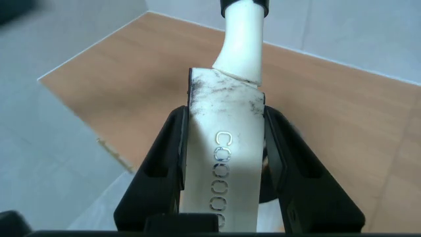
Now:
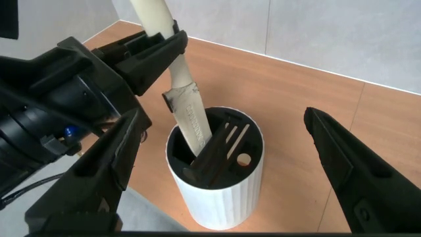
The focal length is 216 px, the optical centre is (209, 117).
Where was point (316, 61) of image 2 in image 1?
[362, 60]
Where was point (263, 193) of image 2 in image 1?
hidden
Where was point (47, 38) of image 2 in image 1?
[79, 28]
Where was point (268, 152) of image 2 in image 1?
hidden
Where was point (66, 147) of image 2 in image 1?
moved
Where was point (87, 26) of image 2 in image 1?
[118, 17]
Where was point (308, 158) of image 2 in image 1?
[349, 170]
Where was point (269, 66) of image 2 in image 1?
[306, 63]
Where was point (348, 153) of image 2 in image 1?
on the gripper
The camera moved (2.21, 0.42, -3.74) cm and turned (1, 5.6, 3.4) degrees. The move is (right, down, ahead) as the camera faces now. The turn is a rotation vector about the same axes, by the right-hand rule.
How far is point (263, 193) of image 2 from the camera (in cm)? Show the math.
Same point in image 1: hidden, so can't triangulate
Estimated depth ~ 47.4 cm
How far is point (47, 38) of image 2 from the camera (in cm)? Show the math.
Same point in image 1: (79, 28)
Lens distortion: small
Corrected for the turn = (79, 28) rotated by (-1, -5.6, -3.4) degrees = (44, 35)
Disparity in x = 44 - 47 = -3 px, too small to triangulate
Estimated depth ~ 88.0 cm
